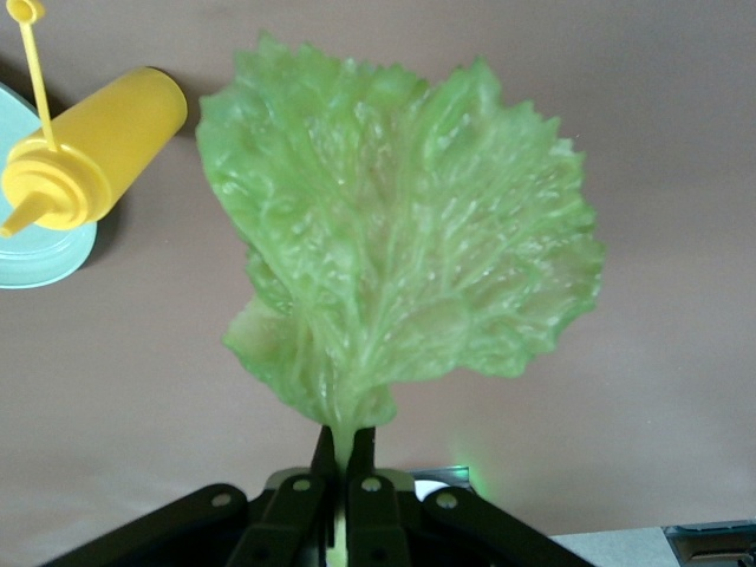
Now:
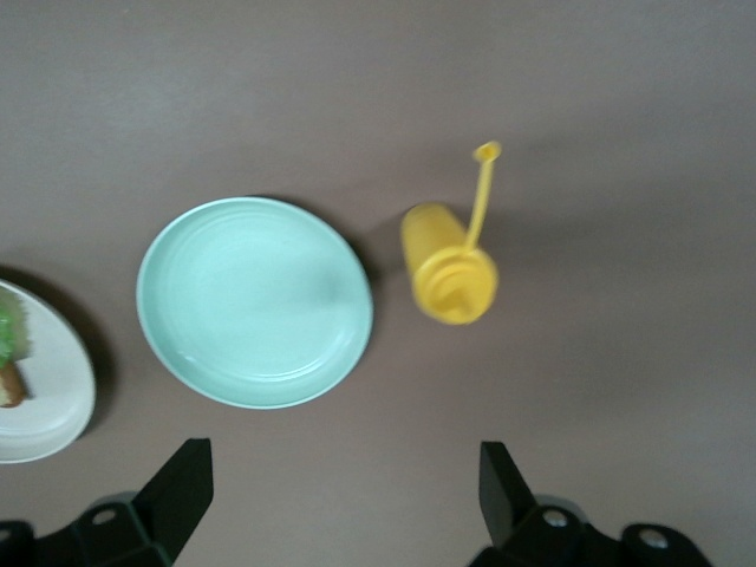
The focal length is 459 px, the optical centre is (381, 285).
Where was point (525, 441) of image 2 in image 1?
hidden
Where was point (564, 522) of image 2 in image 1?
on the gripper
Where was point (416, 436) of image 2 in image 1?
[194, 321]
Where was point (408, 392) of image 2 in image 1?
[175, 279]
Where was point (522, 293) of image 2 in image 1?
hidden
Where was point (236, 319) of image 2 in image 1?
out of view
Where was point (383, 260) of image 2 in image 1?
hidden
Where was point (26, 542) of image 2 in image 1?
on the gripper
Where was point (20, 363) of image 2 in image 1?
out of view
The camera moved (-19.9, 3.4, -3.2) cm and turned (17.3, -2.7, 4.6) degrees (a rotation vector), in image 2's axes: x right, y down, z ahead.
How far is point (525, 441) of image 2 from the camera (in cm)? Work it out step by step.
Same point in image 1: hidden, so can't triangulate
Depth ≈ 48.5 cm
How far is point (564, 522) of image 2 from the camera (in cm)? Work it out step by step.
Same point in image 1: it moves with the camera, so can't triangulate
Depth ≈ 10.1 cm
